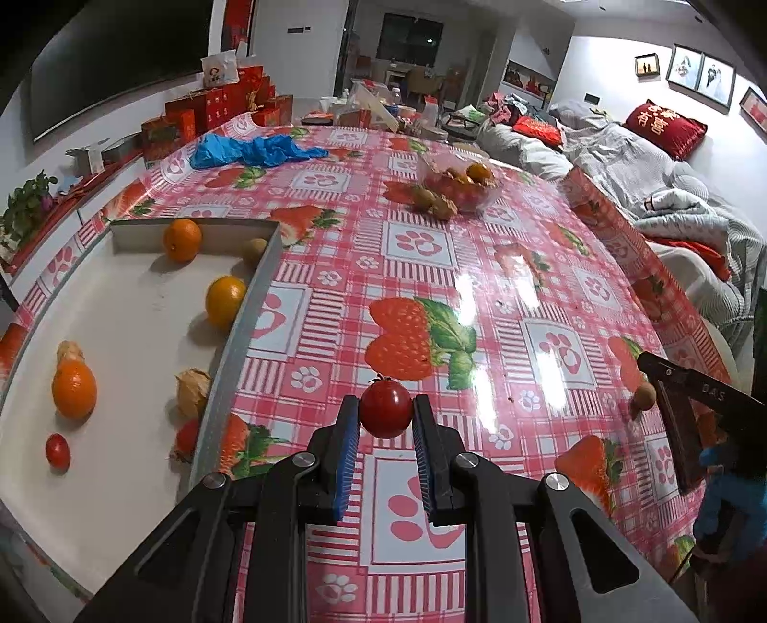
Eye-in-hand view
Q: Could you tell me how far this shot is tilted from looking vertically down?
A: about 43 deg
